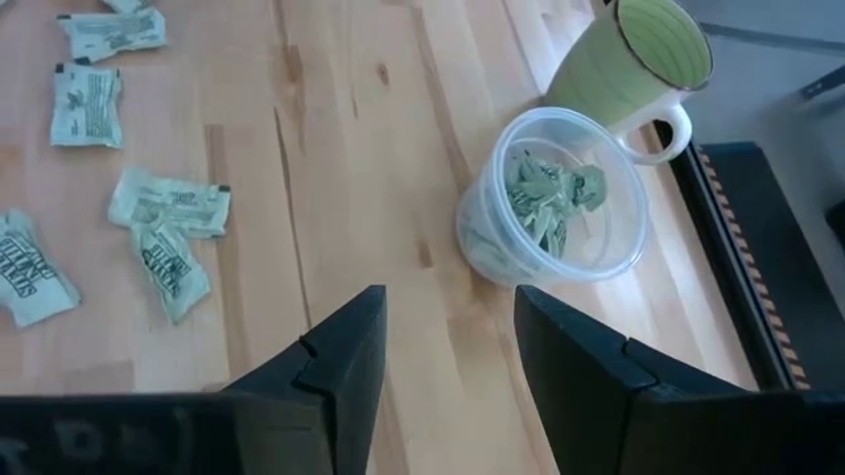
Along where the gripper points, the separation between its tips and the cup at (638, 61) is 0.201 metres.
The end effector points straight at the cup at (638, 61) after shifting 0.129 metres right and 0.064 metres up.
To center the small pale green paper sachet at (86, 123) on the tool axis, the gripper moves 0.198 metres left and 0.030 metres up.
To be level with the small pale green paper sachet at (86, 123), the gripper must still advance 0.150 metres.
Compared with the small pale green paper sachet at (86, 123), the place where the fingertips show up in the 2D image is lower.
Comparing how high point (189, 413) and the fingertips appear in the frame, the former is lower.
